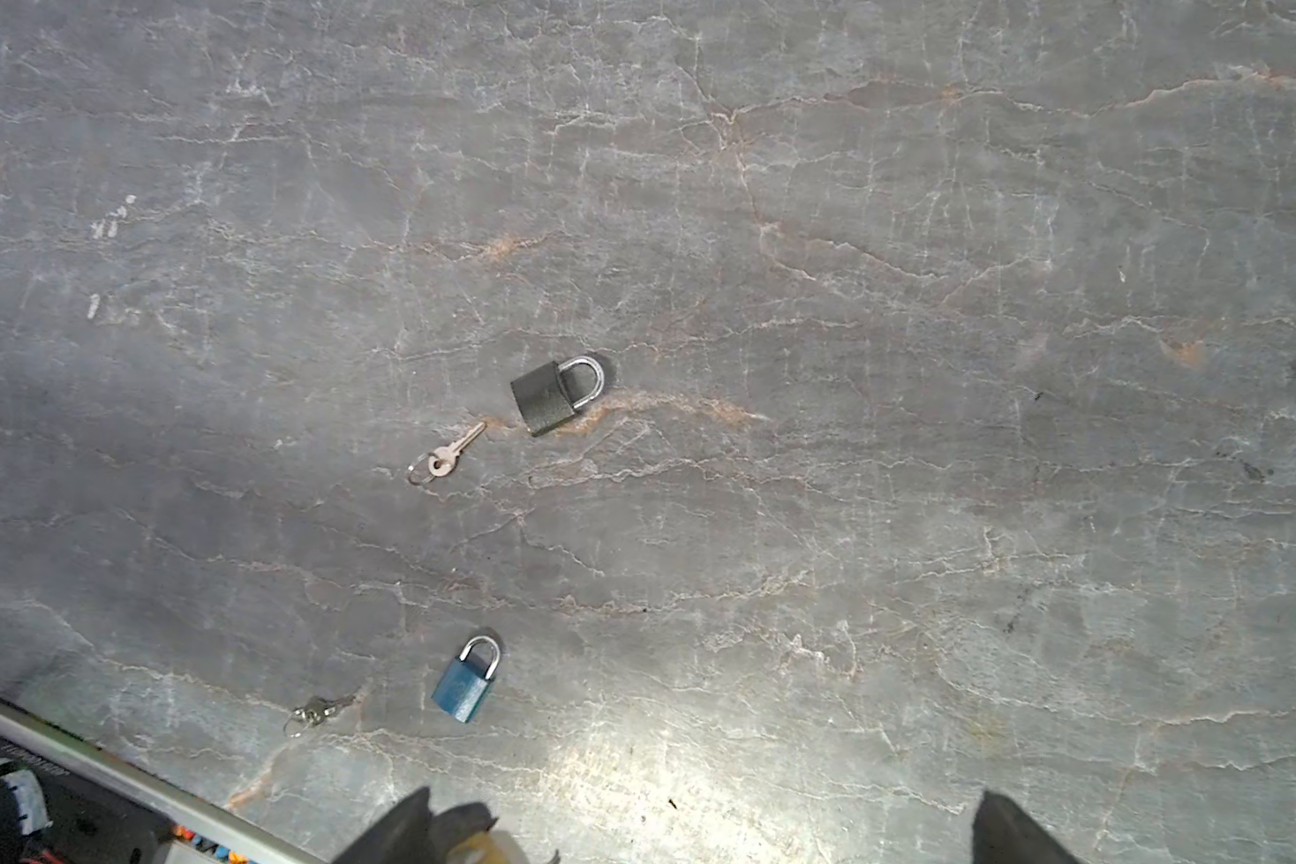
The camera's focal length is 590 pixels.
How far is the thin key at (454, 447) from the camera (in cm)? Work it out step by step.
Actual span ~ 4.1 cm
Endpoints: (430, 472), (481, 421)
Apparent span = sqrt((481 - 430)**2 + (472 - 421)**2) = 72 px
Depth = focal length * actual span / apparent span = 590 * 4.1 / 72 = 33.6 cm
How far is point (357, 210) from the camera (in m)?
0.367
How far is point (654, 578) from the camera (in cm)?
32.6
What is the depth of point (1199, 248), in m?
0.314
